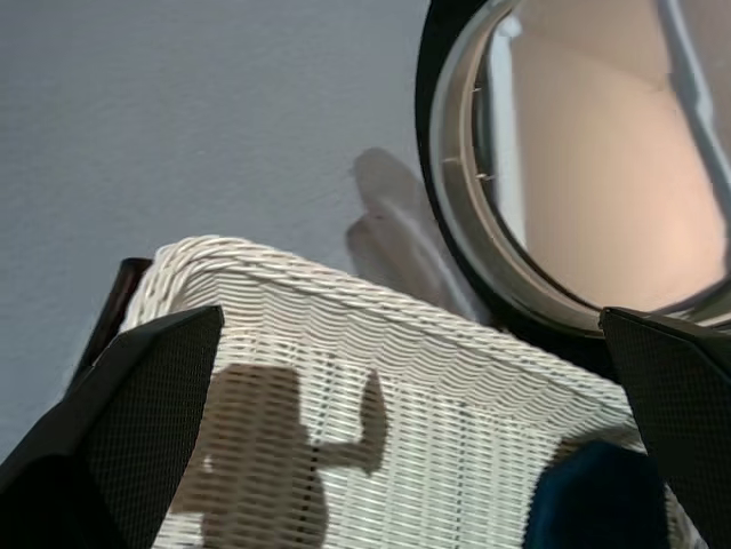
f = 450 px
Looking at this photo, is the surface at [167, 45] or the surface at [157, 237] farther from where the picture was taken? Format: JSON

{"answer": "surface at [167, 45]"}

Distance from the surface at [321, 324] to the surface at [157, 237] in centimetres? Format: JSON

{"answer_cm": 47.3}

Estimate, in the real 3D scene, the distance from the surface at [197, 63] to the surface at [283, 358]. In centimetres, please. Format: JSON

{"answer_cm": 71.2}

Does the surface at [438, 18] lie farther from the camera than the surface at [283, 358]? Format: JSON

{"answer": true}

I'd like to know which is nearer the camera: the surface at [197, 63] or the surface at [197, 260]. Format: JSON

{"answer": "surface at [197, 260]"}

The surface at [321, 324] is how far from the camera in centimetres? Format: JSON

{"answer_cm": 26.0}

What's the 3D distance the surface at [197, 260] to the surface at [438, 18] in centimetres? Format: JSON

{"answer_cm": 32.4}

